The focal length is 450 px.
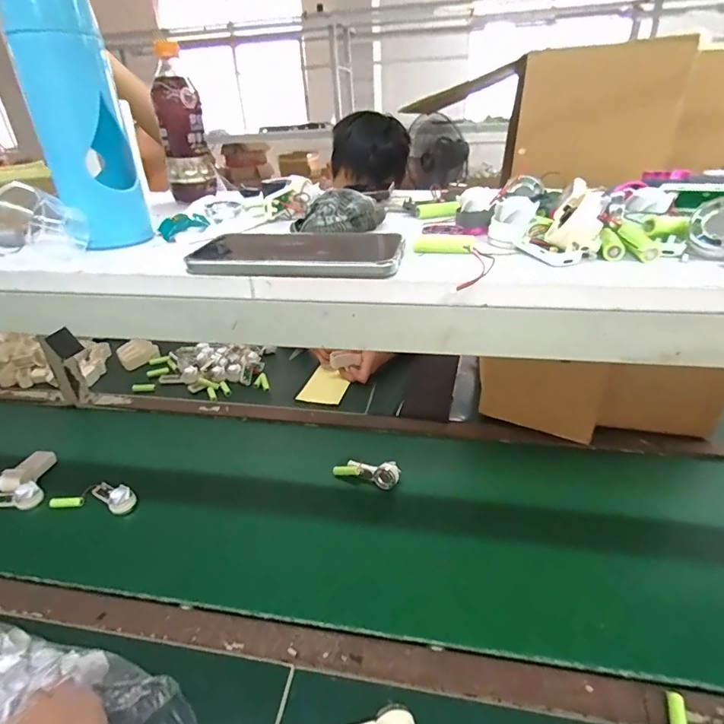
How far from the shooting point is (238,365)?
1078mm

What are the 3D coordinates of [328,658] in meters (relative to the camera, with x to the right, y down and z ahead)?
(-0.038, 0.344, 0.517)

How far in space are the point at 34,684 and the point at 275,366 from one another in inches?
30.28

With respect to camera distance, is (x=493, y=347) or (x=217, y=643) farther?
(x=217, y=643)

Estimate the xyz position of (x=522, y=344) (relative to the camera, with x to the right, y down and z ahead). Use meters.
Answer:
(0.116, -0.013, 0.323)

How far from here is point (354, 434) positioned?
2.929ft

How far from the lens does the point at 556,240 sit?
31.8cm

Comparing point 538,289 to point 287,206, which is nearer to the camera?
point 538,289

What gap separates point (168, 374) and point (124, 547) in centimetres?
47.7

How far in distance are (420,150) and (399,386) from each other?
6.863 ft

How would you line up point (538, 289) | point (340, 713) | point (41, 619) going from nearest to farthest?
point (538, 289) < point (340, 713) < point (41, 619)

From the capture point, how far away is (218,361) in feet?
3.524

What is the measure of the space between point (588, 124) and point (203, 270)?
608 millimetres

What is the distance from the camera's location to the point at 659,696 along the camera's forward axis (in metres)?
0.469

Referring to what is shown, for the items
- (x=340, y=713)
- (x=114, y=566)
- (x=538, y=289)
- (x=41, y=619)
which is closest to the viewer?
(x=538, y=289)

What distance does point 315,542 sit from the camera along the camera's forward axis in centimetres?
70.6

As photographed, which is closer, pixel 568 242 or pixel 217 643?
pixel 568 242

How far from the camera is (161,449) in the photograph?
0.932 meters

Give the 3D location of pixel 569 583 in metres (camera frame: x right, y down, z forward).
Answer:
(0.270, 0.289, 0.582)

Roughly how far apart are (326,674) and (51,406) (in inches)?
34.30

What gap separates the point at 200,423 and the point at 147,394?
0.176m

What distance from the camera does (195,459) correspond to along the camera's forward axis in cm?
89.7

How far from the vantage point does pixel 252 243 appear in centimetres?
38.7
